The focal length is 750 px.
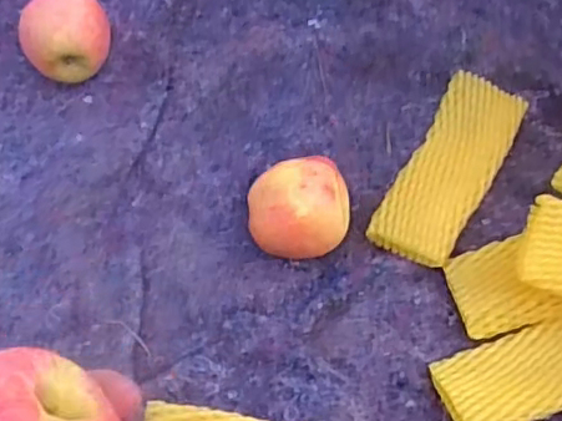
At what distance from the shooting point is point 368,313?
527 millimetres

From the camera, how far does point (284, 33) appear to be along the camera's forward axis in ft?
1.958

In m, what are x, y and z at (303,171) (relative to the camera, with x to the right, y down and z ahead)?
(0.015, -0.027, 0.507)

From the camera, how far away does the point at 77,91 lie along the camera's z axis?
598 millimetres

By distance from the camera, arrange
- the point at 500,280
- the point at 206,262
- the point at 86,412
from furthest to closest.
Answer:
the point at 206,262, the point at 500,280, the point at 86,412

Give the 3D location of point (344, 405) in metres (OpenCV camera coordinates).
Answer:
(0.043, 0.132, 0.502)

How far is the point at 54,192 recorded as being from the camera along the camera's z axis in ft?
1.853

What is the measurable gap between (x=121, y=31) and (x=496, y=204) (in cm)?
32.6

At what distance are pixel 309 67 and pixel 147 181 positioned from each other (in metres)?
0.153

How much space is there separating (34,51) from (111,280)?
180 millimetres

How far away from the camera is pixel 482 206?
1.804 ft

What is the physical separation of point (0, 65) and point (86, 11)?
0.334ft

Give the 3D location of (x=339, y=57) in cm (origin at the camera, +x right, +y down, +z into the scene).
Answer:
(4.5, -11.8, 57.7)

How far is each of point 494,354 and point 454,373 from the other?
31 millimetres

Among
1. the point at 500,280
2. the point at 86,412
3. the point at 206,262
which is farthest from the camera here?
the point at 206,262

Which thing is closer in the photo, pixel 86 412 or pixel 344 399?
pixel 86 412

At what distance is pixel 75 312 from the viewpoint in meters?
0.538

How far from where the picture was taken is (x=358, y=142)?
572mm

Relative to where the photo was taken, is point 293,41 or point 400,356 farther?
point 293,41

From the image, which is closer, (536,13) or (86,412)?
(86,412)

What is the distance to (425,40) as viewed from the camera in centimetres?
58.0

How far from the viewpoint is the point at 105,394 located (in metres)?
0.307

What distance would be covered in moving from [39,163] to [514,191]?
0.366 m
